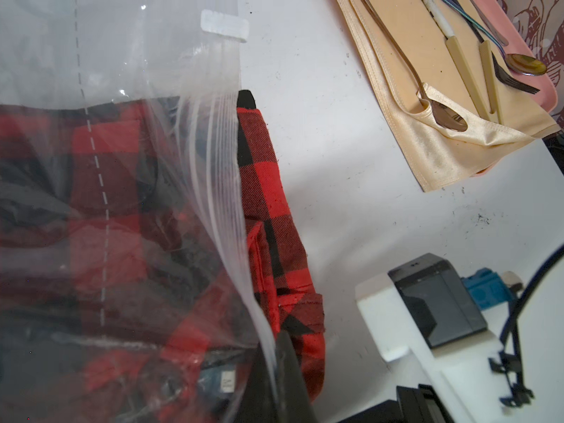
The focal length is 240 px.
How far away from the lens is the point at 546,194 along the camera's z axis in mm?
333

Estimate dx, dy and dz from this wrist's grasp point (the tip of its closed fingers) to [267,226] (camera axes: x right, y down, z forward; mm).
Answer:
(-6, -40, 59)

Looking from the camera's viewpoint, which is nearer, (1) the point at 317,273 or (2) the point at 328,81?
(1) the point at 317,273

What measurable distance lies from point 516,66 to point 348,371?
1.518ft

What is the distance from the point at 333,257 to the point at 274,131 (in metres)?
0.123

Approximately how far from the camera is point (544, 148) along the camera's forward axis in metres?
0.356

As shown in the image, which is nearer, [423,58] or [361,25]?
[361,25]

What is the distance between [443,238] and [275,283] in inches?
8.31

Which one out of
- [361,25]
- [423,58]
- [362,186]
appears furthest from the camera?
[423,58]

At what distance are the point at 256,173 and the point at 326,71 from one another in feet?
0.558

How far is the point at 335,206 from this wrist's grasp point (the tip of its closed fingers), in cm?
15.4

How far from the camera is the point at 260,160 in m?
0.161

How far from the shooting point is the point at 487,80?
0.334 m

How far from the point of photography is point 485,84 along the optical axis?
33.7 cm

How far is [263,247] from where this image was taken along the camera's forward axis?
15.2 cm

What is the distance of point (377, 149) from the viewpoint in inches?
10.22

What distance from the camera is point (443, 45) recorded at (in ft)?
1.072

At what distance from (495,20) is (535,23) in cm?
5.3

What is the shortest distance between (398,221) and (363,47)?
7.36 inches

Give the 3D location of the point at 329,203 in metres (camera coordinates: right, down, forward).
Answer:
(0.045, -0.007, 0.228)

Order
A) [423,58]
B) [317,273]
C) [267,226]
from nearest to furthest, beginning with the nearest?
1. [267,226]
2. [317,273]
3. [423,58]

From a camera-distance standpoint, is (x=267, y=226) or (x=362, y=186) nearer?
(x=267, y=226)

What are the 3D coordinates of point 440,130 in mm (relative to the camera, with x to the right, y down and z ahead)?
(177, -85, 272)

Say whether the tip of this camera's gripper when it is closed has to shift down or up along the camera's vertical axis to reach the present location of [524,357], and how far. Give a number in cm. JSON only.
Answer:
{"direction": "down", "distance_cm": 9.5}

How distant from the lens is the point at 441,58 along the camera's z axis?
320mm

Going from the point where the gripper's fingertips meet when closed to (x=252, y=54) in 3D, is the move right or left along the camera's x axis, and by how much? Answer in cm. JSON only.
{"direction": "left", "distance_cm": 2.6}

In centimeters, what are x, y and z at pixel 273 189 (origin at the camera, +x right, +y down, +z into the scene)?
(-0.6, -1.4, 16.1)
